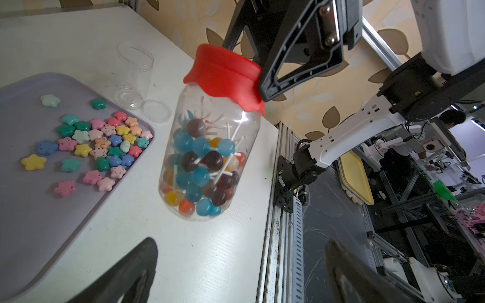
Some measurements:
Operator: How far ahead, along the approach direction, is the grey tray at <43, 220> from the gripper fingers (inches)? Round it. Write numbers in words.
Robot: four inches
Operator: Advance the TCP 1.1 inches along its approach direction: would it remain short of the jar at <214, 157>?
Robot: yes
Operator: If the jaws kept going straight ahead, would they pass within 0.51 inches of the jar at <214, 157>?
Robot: no
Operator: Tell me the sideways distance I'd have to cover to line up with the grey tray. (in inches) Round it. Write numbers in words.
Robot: left eleven inches
